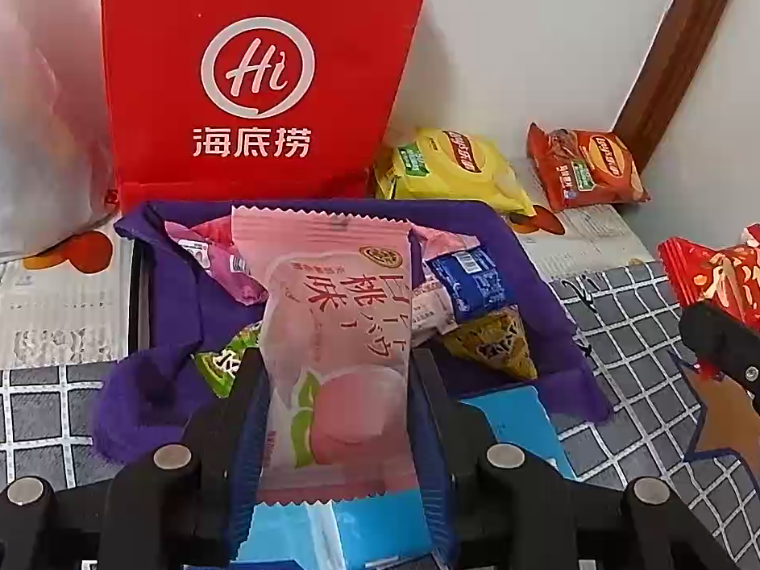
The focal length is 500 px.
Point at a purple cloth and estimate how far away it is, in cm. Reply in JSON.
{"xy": [150, 395], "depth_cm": 28.1}
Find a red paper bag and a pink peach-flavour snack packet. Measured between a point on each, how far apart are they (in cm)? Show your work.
Red paper bag: at (257, 24), depth ≈ 31.7 cm
Pink peach-flavour snack packet: at (346, 362), depth ≈ 10.4 cm
Difference in the image plane ≈ 18.2 cm
Depth difference = 31.7 − 10.4 = 21.3 cm
Total distance = √(difference in the image plane² + depth difference²) = √(18.2² + 21.3²) = 28.0 cm
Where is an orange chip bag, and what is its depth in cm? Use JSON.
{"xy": [584, 169], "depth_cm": 57.4}
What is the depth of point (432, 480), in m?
0.080
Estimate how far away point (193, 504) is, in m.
0.070
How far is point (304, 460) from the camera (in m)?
0.103
